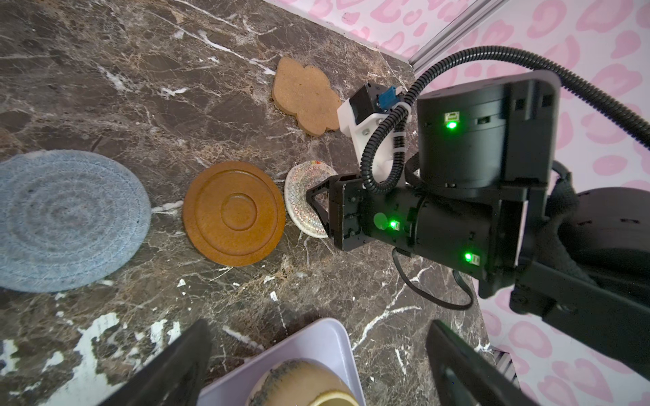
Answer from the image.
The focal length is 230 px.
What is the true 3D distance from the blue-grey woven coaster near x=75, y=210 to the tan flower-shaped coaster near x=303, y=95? 0.288 meters.
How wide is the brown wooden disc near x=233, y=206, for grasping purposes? 0.106 meters.
